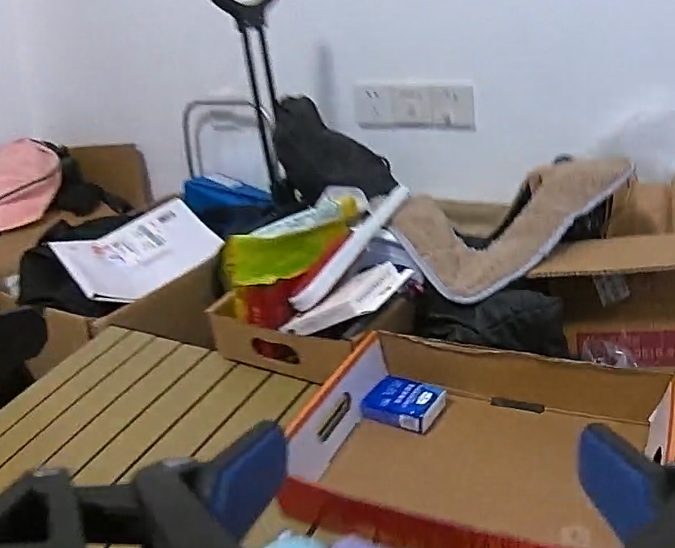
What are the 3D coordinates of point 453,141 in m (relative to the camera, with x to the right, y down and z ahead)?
(0.216, -0.253, 1.109)

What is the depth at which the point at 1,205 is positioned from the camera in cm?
146.6

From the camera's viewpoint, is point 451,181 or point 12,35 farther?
point 12,35

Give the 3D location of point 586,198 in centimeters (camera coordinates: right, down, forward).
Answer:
(30.9, -9.7, 70.1)

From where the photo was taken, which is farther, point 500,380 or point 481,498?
point 500,380

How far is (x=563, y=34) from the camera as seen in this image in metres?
0.912

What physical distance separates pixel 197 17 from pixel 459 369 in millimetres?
1090

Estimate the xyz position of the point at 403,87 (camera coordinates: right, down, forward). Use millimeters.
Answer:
(120, -360, 1115)

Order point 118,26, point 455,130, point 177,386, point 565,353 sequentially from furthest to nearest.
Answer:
point 118,26 > point 455,130 > point 177,386 > point 565,353

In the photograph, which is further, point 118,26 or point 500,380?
point 118,26

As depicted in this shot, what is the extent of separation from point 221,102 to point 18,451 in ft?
3.075

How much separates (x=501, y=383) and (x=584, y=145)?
0.581m

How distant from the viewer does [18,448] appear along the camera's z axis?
2.131 feet

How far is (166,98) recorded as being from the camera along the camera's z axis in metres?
1.451

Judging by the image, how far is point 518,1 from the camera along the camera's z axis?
0.929 m

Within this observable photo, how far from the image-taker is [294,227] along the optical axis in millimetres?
708

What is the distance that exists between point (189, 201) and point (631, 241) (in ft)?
3.300

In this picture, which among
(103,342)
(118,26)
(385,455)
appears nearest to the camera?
(385,455)

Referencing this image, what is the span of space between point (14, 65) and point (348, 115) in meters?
1.319

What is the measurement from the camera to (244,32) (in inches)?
37.31

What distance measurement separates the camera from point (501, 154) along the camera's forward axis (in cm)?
106.8

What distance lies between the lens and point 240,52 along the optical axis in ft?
4.187

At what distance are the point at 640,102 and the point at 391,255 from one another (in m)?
0.544
